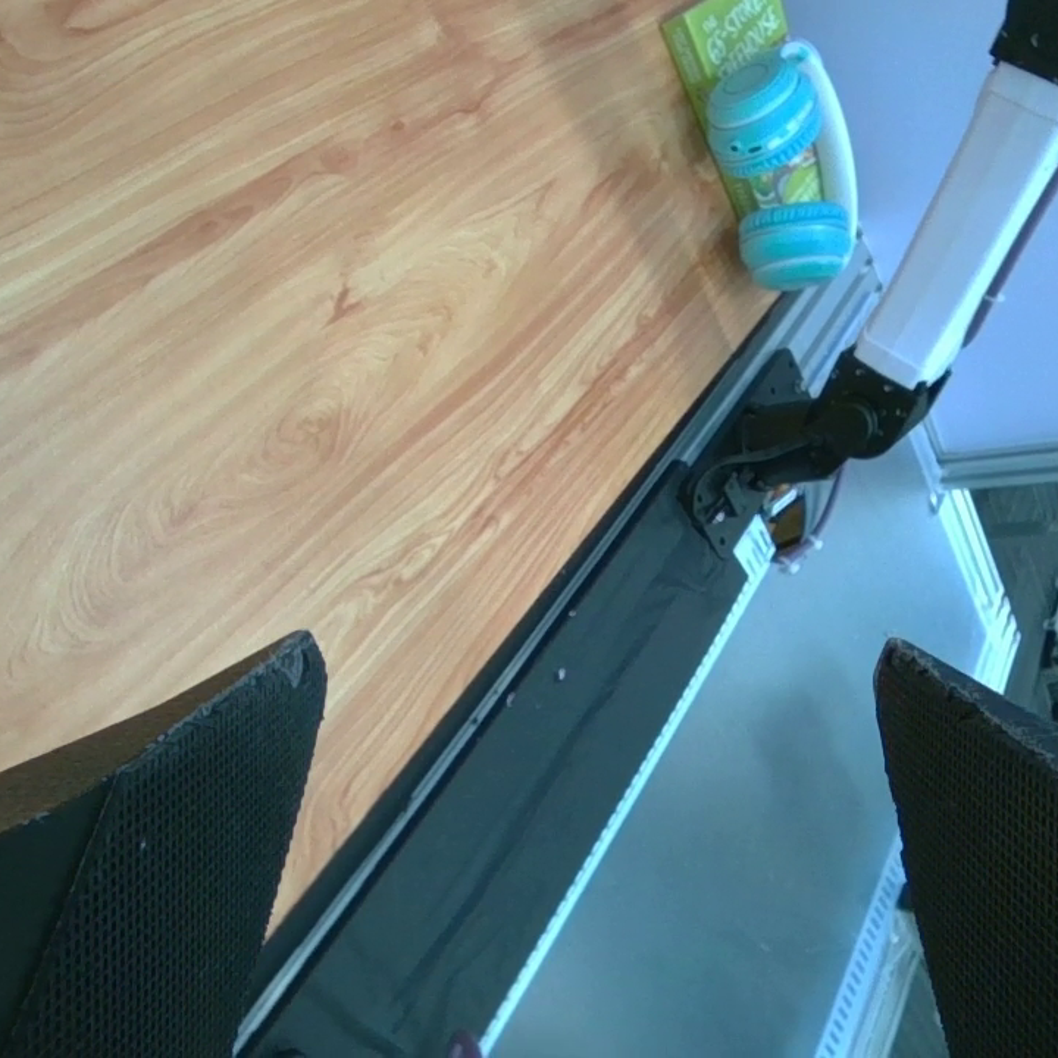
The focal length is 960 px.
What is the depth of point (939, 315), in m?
0.582
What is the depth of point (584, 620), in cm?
60.2
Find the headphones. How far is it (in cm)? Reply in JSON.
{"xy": [772, 112], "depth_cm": 64.8}
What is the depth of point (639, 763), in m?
0.631
